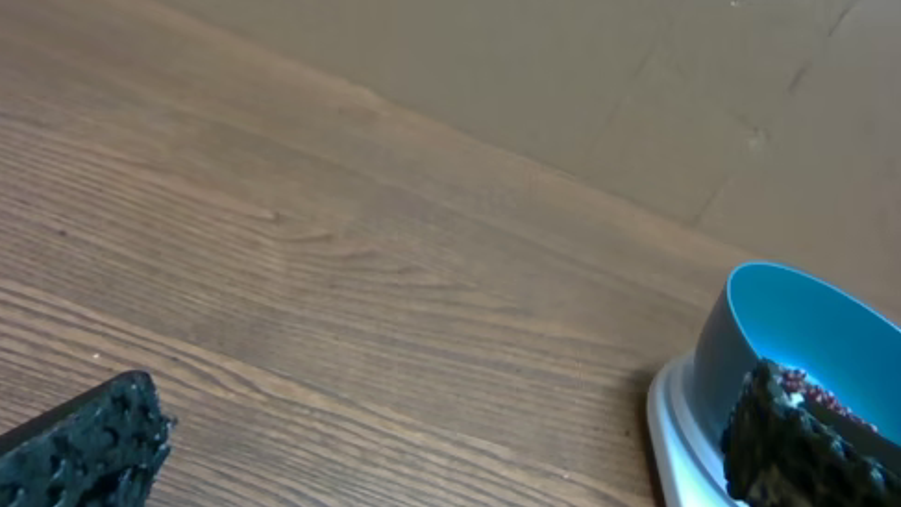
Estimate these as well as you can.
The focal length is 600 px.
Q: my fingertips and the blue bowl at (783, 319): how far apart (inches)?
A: 14.5
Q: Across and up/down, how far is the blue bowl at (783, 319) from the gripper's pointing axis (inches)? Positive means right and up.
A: (8.4, -6.9)
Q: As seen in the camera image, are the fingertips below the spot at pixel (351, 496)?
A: no
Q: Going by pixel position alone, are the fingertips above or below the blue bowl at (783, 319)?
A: below
